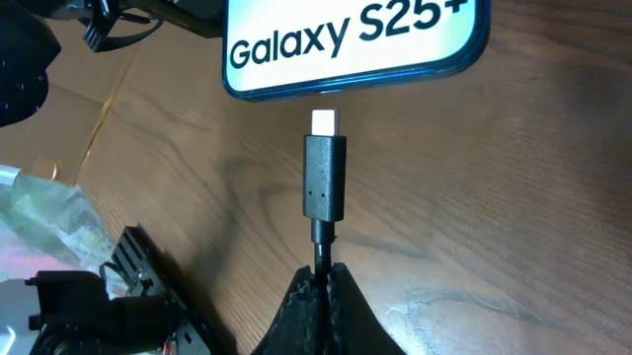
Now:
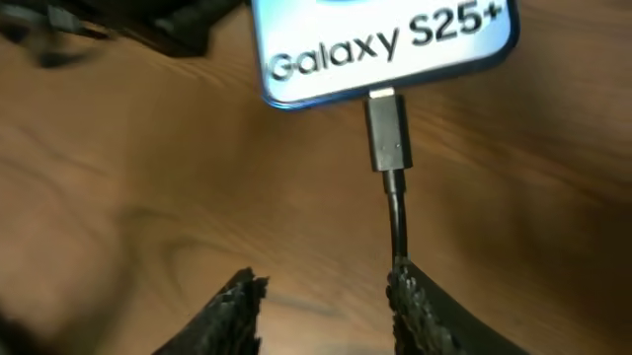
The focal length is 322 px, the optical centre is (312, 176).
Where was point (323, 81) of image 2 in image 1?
moved
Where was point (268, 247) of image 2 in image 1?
[352, 188]
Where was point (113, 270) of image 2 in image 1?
[222, 214]
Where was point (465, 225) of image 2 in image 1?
[603, 149]
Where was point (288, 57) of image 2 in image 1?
moved
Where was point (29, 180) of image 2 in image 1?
[157, 143]
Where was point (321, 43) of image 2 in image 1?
moved
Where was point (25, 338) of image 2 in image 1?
[172, 266]
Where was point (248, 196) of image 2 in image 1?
hidden
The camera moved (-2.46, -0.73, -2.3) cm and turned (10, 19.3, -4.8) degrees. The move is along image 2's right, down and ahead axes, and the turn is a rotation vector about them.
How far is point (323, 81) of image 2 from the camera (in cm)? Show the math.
In image 1: it moved, so can't triangulate
Depth ~ 9.6 cm
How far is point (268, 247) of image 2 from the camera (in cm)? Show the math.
In image 1: (352, 188)
Lens distortion: small
Corrected for the turn = (352, 188) rotated by (-10, -19.3, 4.8) degrees = (238, 245)
Disparity in x = 238 - 268 = -30 px
Pixels from centre = 238 - 312 = -74 px
Depth = (focal length * move right - pixels from centre * move ahead) / disparity = (322 * (-2.46) - (-74) * (-2.3)) / (-30) = (-792.12 - 170.2) / (-30) = -962.32 / (-30) = 32.1 cm
